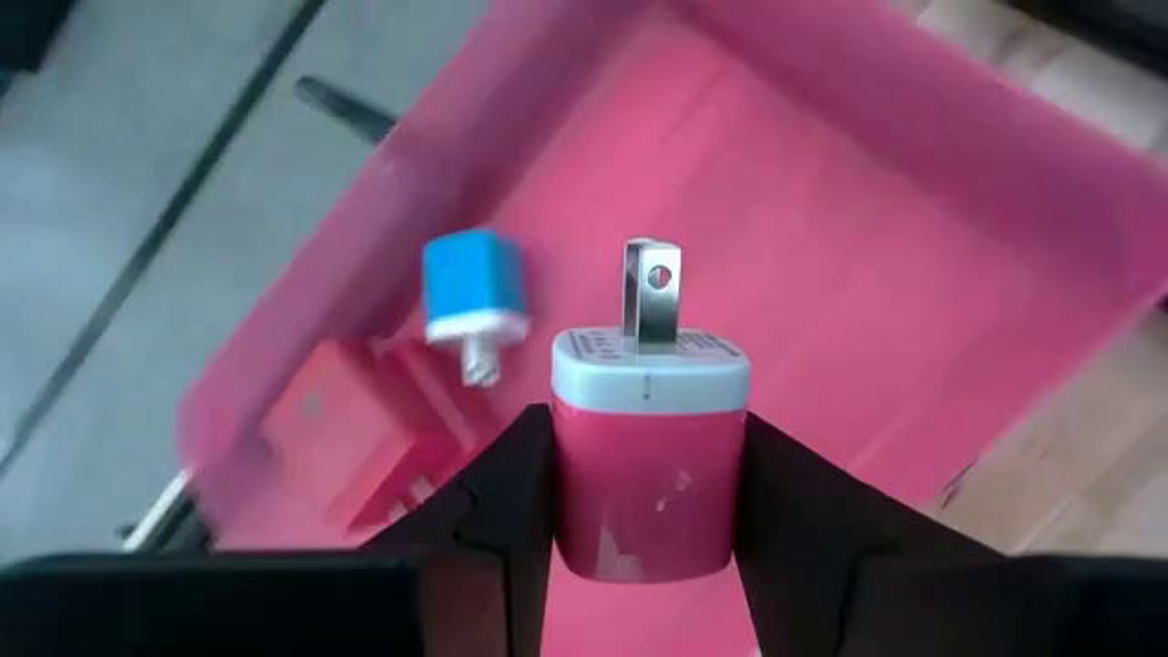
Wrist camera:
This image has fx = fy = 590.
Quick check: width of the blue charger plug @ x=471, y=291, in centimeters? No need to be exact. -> ~4 cm.
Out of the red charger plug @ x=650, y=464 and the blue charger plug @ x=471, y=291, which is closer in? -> The red charger plug.
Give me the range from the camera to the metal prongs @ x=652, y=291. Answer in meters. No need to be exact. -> ~0.09 m.
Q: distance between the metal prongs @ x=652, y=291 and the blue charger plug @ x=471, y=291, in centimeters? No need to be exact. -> ~14 cm.
